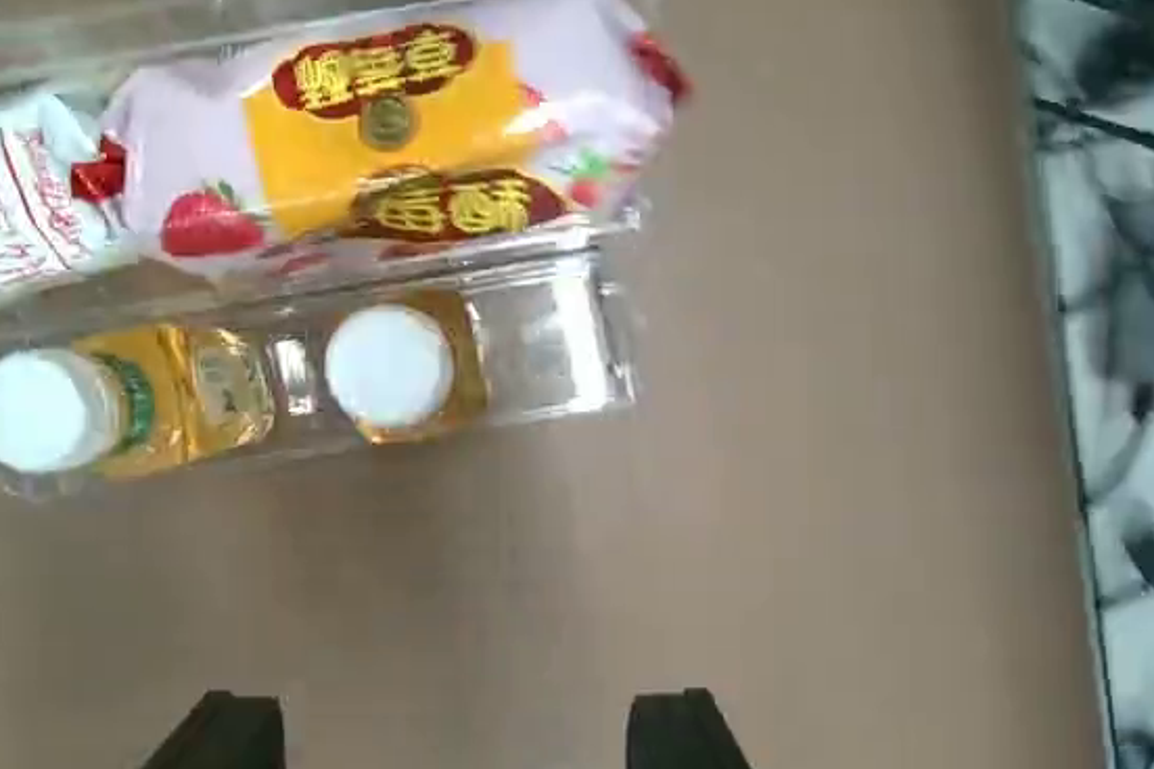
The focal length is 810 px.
**Question:** Judging by the image, how wide do you think the snack pack located at (414,130) is?
**Answer:** 85 mm

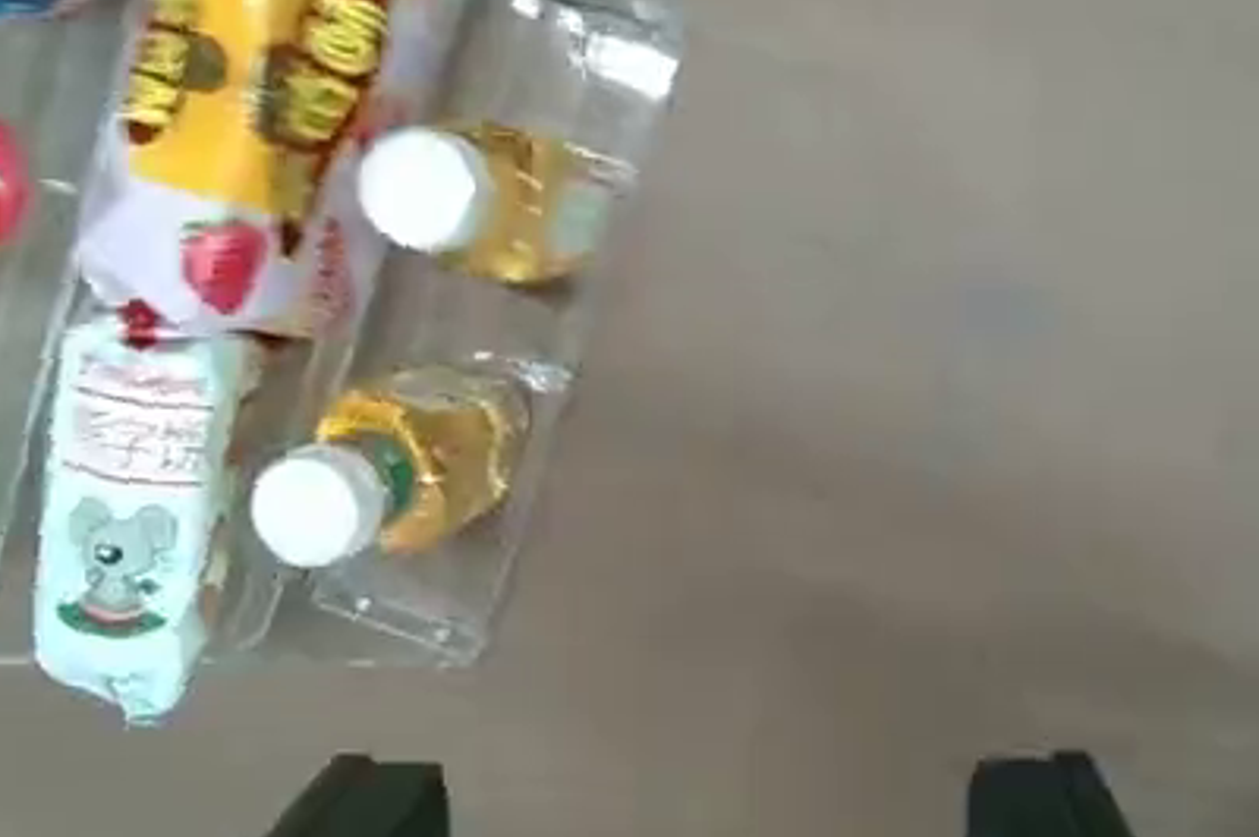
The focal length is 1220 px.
**Question:** Judging by the image, how wide do you think the bottle located at (410,464) is?
**Answer:** 68 mm

